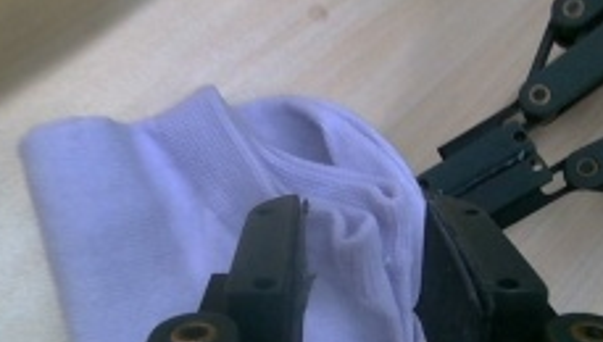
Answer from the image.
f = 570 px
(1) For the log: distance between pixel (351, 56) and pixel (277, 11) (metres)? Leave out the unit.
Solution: 0.027
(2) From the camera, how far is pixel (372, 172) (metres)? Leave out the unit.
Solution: 0.119
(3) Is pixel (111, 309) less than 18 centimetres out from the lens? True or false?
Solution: true
